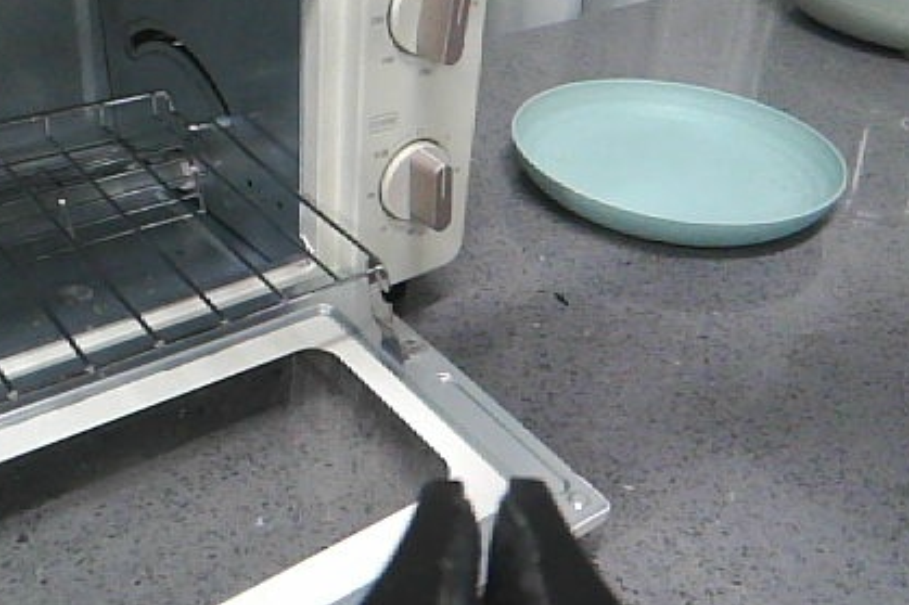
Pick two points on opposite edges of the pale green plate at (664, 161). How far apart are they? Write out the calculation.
True size ≈ 19.3 cm
Edge pixels: (513, 133), (839, 193)
Size in pixels = √((839 − 513)² + (193 − 133)²) = 331 px
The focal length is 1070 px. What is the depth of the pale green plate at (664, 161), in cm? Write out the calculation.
Distance = focal length × true size ÷ size in pixels = 1070 × 19.3 ÷ 331 = 62.4 cm
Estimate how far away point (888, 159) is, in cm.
69.8
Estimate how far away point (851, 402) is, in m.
0.47
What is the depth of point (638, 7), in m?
0.94
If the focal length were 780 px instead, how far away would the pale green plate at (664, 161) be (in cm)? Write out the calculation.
Distance = focal length × true size ÷ size in pixels = 780 × 19.3 ÷ 331 = 45.5 cm
